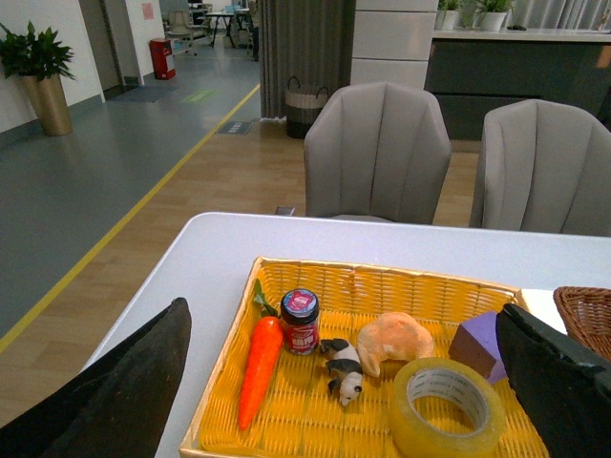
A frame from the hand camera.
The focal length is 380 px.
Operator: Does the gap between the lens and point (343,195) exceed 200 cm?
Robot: No.
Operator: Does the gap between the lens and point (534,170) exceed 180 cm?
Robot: No.
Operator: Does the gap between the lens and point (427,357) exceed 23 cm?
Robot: Yes.
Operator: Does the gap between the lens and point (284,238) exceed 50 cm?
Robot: Yes.
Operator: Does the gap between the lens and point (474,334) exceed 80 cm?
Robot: No.
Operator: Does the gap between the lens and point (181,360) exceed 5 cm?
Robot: Yes.
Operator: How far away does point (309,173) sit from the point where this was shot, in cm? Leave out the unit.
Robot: 107
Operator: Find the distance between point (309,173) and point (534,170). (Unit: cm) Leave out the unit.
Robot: 59
